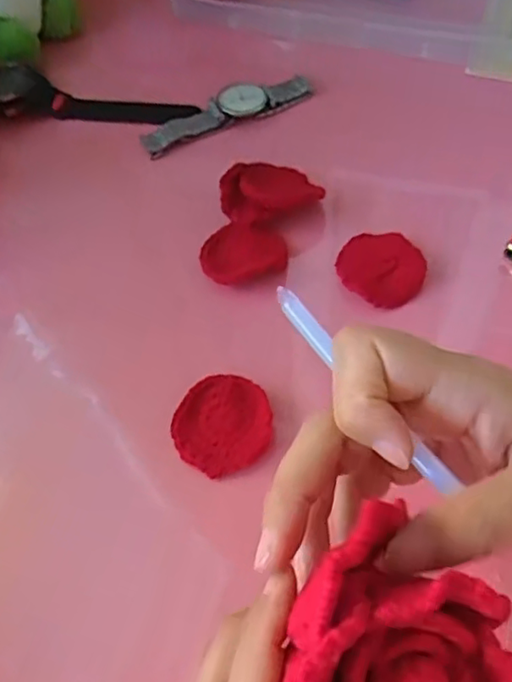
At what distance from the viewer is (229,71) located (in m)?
0.526

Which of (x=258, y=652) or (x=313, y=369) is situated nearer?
(x=258, y=652)

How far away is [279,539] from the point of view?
18.3 centimetres

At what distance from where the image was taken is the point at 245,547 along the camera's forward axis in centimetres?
90.9

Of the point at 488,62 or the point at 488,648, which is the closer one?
the point at 488,648

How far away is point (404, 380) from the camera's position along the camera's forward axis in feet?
0.623

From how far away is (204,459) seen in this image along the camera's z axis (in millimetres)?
309

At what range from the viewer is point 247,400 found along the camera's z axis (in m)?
0.320

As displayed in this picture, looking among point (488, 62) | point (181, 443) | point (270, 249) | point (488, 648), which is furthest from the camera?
point (488, 62)

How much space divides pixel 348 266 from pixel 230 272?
6.6 cm

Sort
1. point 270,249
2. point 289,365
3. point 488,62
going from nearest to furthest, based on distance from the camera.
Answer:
point 270,249 → point 488,62 → point 289,365

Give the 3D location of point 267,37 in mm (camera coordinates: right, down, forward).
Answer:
(9, -219, 475)

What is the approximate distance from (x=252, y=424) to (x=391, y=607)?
165mm

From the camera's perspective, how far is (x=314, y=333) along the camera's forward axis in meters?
0.214

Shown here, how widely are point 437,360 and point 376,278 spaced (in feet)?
0.521

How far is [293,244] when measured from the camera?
38.3cm

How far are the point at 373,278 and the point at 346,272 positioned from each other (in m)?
0.015

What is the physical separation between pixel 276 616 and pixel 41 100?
39.1 centimetres

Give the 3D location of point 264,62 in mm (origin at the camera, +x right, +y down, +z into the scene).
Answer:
(8, -212, 498)

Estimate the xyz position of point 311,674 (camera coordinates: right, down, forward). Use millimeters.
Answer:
(13, 81, 147)

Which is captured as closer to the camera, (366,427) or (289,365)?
(366,427)

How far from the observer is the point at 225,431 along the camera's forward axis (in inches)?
12.41

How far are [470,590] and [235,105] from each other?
0.357m
